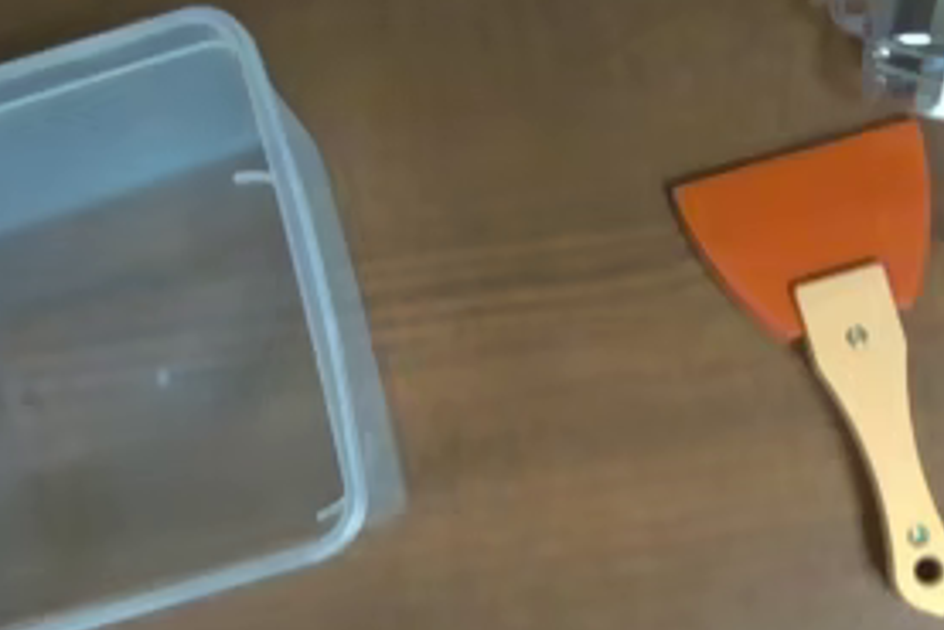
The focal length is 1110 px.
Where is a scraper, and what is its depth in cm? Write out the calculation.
Location: (867, 366)
Edges: (793, 153), (920, 612)
Apparent size = √((920 - 793)² + (612 - 153)²) = 476 px
True size ≈ 17.9 cm
Distance from the camera = focal length · true size / apparent size = 1110 · 17.9 / 476 = 41.7 cm
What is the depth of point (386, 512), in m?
0.426
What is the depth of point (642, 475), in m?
0.428
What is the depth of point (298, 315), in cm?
44.9
